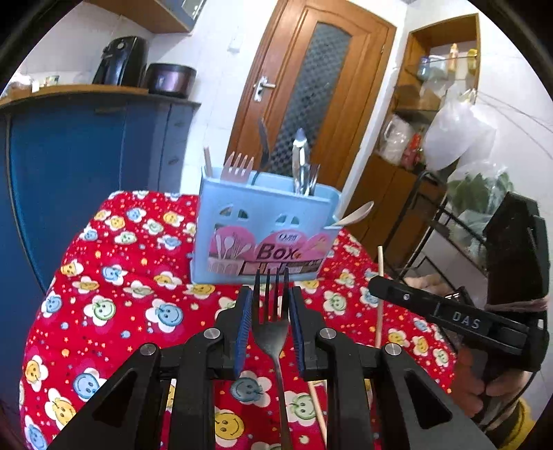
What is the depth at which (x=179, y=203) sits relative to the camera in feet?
1.336

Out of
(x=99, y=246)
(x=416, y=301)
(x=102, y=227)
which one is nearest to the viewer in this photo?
(x=416, y=301)

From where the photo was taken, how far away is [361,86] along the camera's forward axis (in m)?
1.104

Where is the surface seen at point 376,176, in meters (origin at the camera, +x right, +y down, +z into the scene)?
(0.631, -0.369, 1.150)

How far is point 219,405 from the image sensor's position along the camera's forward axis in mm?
136

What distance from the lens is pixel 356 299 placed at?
0.304 meters

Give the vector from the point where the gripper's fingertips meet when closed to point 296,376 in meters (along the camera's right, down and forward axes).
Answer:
(0.024, 0.104, 0.050)

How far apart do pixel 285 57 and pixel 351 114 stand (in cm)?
59.3

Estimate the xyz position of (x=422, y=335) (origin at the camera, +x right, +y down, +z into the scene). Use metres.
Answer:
(0.243, 0.159, 0.255)

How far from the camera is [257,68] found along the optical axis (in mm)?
1035

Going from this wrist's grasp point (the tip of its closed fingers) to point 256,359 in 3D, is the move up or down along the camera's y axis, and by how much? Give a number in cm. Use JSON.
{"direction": "down", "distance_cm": 8.7}

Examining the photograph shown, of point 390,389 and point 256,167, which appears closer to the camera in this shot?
point 390,389

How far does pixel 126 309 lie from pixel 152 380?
0.170 meters

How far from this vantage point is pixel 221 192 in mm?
199

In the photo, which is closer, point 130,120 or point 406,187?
point 130,120

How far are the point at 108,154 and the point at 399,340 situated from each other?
2.854 ft

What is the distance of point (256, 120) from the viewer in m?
1.227

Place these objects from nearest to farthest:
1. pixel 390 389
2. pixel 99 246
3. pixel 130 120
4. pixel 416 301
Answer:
pixel 390 389
pixel 416 301
pixel 99 246
pixel 130 120

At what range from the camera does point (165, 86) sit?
82.9 centimetres

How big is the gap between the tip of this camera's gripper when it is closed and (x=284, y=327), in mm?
28

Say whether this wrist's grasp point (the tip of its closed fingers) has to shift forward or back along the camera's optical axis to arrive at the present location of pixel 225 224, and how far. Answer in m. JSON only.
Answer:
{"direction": "forward", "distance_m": 0.087}

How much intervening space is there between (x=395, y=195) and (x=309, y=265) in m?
0.906

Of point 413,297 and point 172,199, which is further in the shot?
point 172,199

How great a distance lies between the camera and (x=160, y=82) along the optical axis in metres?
0.802

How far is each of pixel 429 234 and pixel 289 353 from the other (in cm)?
66.0

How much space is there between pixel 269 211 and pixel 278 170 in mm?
1271

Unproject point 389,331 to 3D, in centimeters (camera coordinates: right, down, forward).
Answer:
(17.2, 13.9, 25.8)
